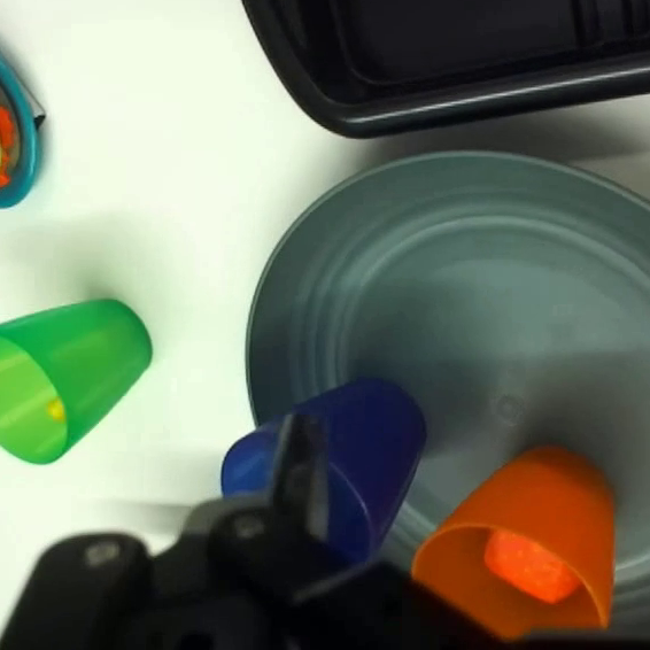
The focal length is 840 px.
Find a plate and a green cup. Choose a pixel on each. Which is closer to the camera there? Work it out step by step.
Plate: at (478, 278), depth ≈ 36.7 cm
Green cup: at (54, 364), depth ≈ 42.4 cm
Depths: 36.7 < 42.4
Closer: plate
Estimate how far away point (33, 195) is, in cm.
48.7
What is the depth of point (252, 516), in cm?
11.7
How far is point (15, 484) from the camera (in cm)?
63.1
